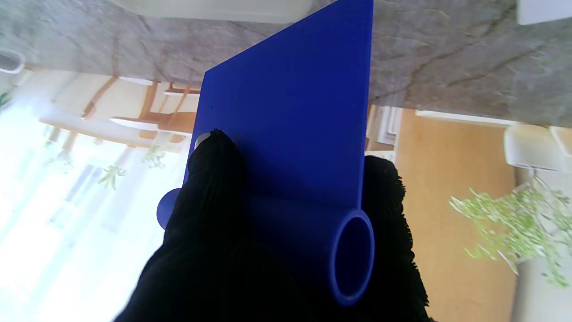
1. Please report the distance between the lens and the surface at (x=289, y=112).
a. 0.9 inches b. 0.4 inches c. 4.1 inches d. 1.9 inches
c. 4.1 inches
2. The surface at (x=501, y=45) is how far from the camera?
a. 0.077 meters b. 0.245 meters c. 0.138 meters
b. 0.245 meters
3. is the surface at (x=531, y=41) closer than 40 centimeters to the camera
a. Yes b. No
a. Yes
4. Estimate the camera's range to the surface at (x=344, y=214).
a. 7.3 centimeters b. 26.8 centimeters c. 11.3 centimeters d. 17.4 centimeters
a. 7.3 centimeters
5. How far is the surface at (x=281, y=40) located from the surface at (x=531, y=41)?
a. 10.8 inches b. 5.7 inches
a. 10.8 inches
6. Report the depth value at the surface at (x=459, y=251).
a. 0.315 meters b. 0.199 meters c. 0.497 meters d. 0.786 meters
a. 0.315 meters
